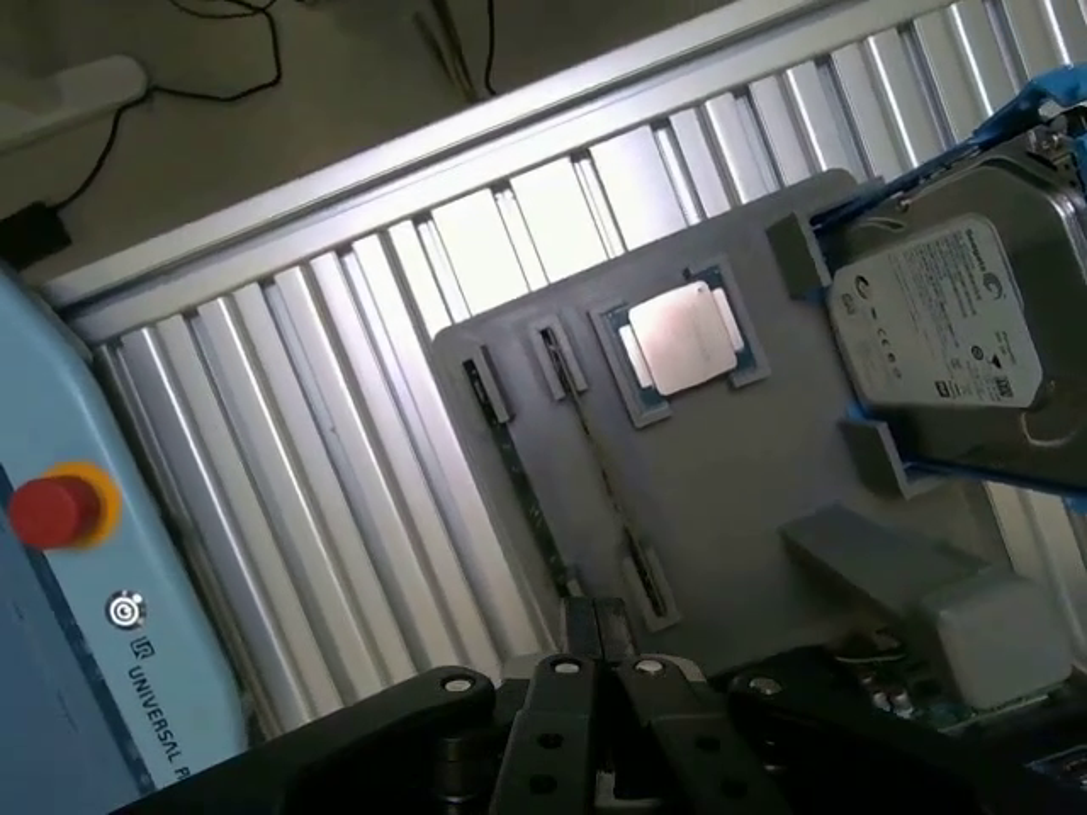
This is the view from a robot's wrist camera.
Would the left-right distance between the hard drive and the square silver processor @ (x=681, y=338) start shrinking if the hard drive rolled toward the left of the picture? yes
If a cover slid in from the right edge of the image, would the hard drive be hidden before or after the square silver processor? before
